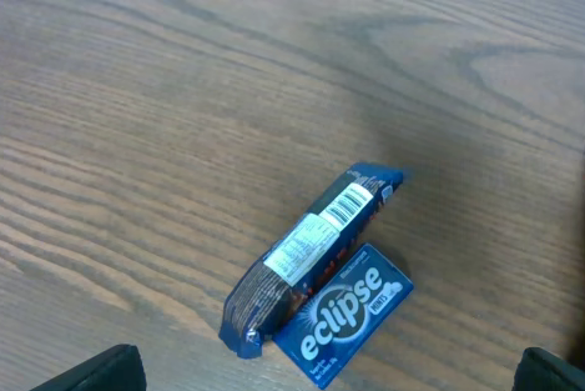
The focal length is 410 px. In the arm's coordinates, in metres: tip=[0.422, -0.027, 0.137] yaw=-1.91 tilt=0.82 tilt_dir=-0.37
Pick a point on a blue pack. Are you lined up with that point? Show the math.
Blue pack: at (332, 325)
Where the gripper would land if lowered straight down: (314, 376)
Offset right in the image: about 0.009 m
Offset up in the image: about 0.025 m
Image right, in the arm's axes = (cos(yaw), sin(yaw)) = (cos(-1.91), sin(-1.91)) = (-0.333, -0.943)
Image up, in the arm's axes = (-sin(yaw), cos(yaw)) = (0.943, -0.333)
Move = offset right * image right + offset up * image up = 0.009 * (-0.333, -0.943) + 0.025 * (0.943, -0.333) = (0.021, -0.017) m
Target = tip + move = (0.422, -0.027) + (0.021, -0.017) = (0.443, -0.044) m
Length of the move = sqrt(0.021^2 + (-0.017)^2) = 0.027 m
Lined up (within 0.02 m)? 0.027 >= 0.02, so no
